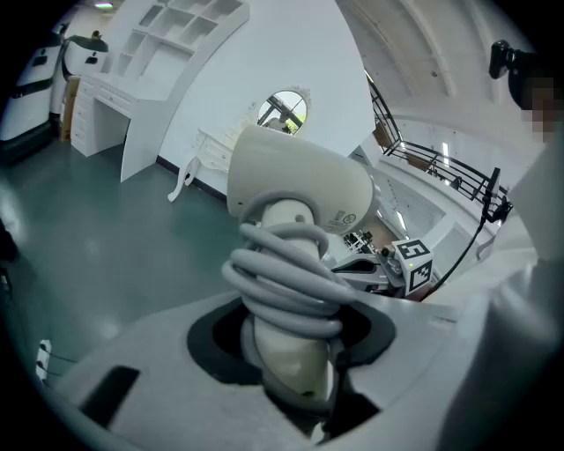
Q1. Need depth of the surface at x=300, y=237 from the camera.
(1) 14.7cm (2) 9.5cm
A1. (2) 9.5cm

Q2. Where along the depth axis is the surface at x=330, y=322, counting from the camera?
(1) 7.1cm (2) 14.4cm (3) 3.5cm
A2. (1) 7.1cm

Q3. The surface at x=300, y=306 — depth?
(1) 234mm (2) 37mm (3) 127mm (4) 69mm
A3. (4) 69mm

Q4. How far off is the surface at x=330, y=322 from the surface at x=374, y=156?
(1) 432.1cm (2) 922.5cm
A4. (1) 432.1cm

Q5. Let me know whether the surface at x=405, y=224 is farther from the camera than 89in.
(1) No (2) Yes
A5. (2) Yes

